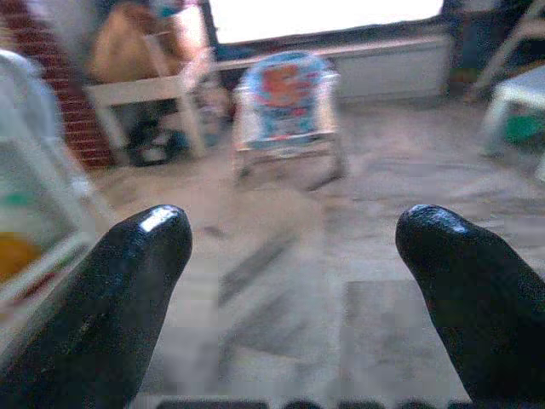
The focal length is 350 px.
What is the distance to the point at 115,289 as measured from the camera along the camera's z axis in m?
0.06

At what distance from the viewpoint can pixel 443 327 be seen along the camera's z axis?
0.08 m

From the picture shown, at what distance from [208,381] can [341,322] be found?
35.1cm

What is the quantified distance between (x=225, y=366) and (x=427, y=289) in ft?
2.78

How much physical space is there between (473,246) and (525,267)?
10 mm

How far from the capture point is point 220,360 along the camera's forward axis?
0.85 m

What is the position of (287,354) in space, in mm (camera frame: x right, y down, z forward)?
(34, 360, 839)

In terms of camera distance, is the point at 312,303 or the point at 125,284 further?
the point at 312,303

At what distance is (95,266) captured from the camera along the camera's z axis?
6.6cm

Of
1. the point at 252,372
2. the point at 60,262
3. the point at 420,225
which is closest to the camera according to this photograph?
the point at 420,225

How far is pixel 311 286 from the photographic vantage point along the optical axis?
96.7 centimetres

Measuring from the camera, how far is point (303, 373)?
806 millimetres

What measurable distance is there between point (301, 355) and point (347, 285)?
228 mm

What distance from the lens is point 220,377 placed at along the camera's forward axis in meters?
0.82

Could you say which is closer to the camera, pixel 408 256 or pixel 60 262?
pixel 408 256

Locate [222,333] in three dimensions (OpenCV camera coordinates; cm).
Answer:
(-13.1, 33.1, 90.1)

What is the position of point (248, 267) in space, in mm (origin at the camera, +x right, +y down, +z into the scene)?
(-77, 190, 1060)

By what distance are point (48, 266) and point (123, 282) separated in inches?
27.40

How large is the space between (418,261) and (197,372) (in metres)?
0.86

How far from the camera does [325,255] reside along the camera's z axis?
1.05m

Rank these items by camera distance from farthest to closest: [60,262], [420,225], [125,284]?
[60,262], [420,225], [125,284]

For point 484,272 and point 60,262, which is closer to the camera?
point 484,272

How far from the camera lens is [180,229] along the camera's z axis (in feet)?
0.31
